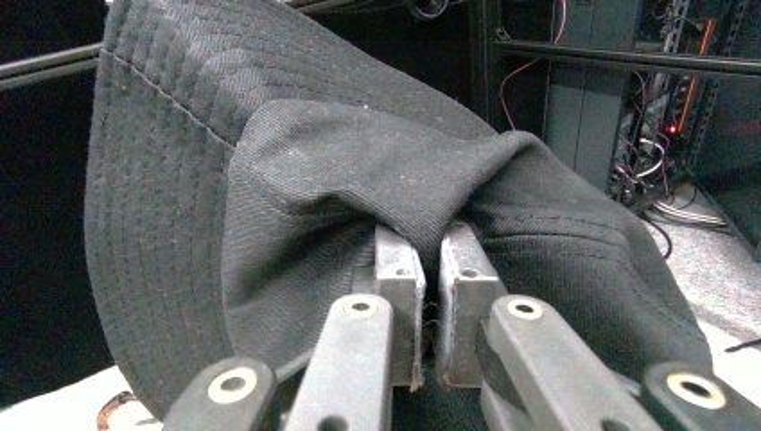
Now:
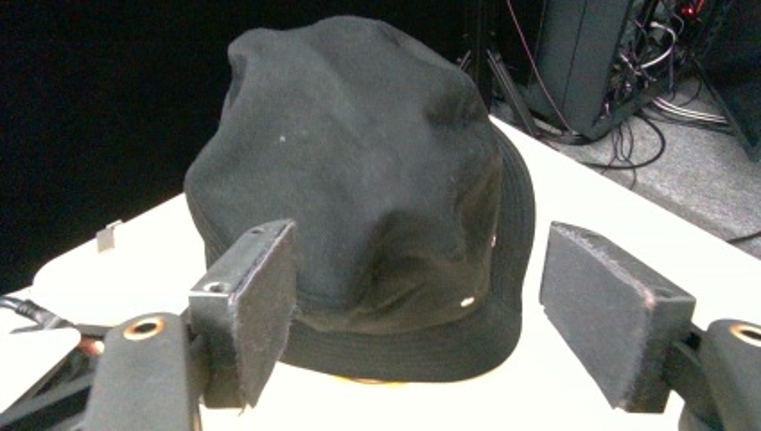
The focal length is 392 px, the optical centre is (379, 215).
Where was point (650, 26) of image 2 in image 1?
[639, 141]
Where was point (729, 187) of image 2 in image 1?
[741, 287]
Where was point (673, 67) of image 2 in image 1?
[667, 175]
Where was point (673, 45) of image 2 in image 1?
[663, 157]
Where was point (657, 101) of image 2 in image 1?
[658, 204]
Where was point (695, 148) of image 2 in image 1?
[701, 248]
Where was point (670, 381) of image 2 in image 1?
on the gripper
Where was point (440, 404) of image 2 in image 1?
out of view
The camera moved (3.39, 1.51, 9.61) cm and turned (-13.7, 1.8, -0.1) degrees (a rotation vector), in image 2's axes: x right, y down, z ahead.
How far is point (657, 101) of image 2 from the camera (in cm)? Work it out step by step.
Match in image 1: (658, 204)
Lens distortion: small
With the camera's turn undone = (658, 204) rotated by (13.7, -1.8, 0.1) degrees = (649, 110)
Shift in y = 110 - 101 = 9 px, too small to triangulate
Depth ≈ 150.2 cm
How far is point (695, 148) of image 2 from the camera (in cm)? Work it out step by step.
Match in image 1: (701, 248)
Lens distortion: small
With the camera's turn undone = (701, 248) rotated by (13.7, -1.8, 0.1) degrees = (683, 155)
Shift in x = 683 - 695 = -12 px
Pixels from centre = 683 - 379 = 304 px
Depth = (focal length × move right - pixels from centre × move ahead) / shift = (392 × 3.39 - 304 × 9.61) / (-12) = (1328.88 - 2921.44) / (-12) = -1592.56 / (-12) = 132.7 cm
